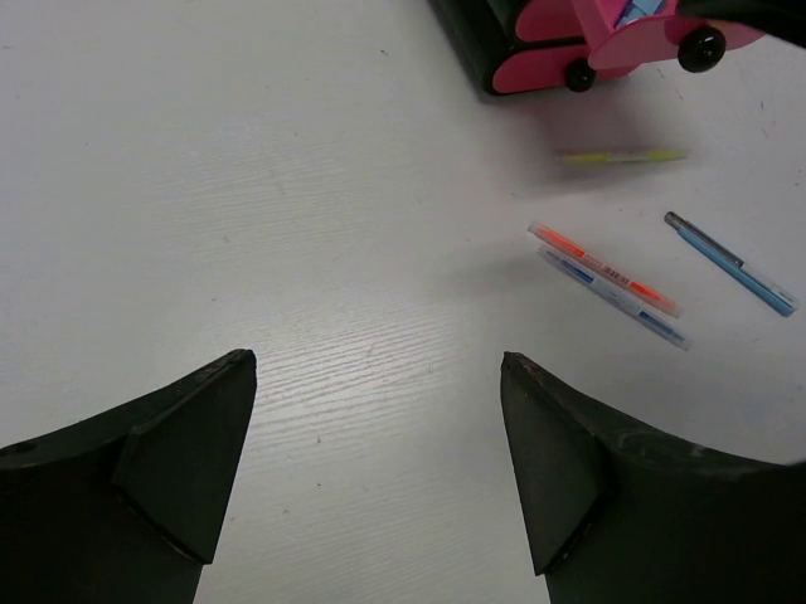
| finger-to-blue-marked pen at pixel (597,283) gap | 33.7 cm |
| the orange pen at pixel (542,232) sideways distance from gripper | Right 13.7 cm |
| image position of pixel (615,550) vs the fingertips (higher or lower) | Lower |
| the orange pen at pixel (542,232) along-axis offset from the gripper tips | 25.1 cm |
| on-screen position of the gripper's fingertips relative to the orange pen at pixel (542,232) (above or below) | Below |
